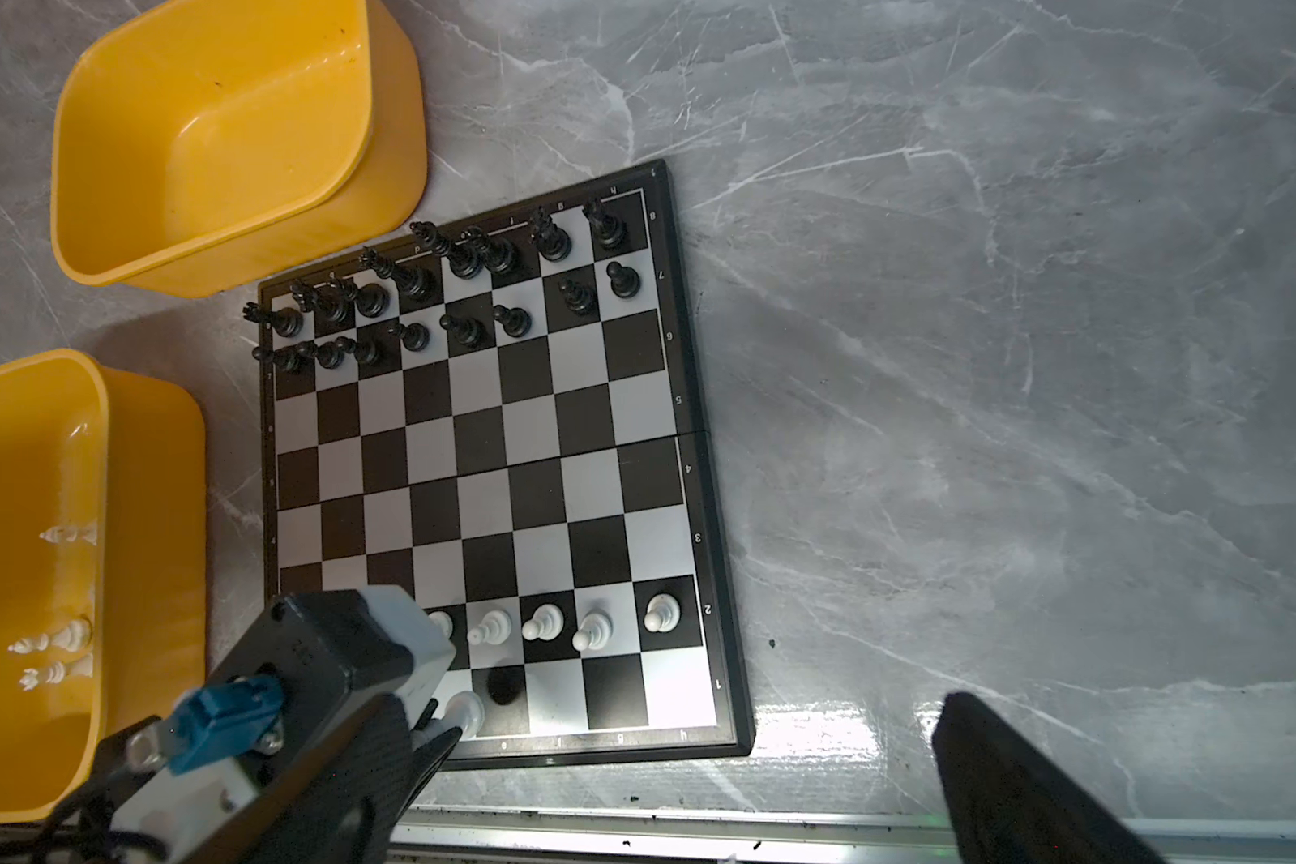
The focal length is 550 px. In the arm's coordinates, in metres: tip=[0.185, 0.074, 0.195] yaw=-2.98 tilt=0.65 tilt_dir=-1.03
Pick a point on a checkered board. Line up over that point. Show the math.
Checkered board: pixel (490, 476)
Spot straight below the gripper: (766, 568)
Gap right in the image ~ -0.147 m
Gap up in the image ~ 0.043 m
Image right, in the arm's axes = (cos(yaw), sin(yaw)) = (cos(-2.98), sin(-2.98)) = (-0.987, -0.161)
Image up, in the arm's axes = (-sin(yaw), cos(yaw)) = (0.161, -0.987)
Move = gap right * image right + gap up * image up = -0.147 * (-0.987, -0.161) + 0.043 * (0.161, -0.987) = (0.152, -0.019) m
Target = tip + move = (0.185, 0.074) + (0.152, -0.019) = (0.337, 0.055) m
Length of the move = sqrt(0.152**2 + (-0.019)**2) = 0.153 m
Lined up to begin with (within 0.02 m)? 0.153 >= 0.02, so no
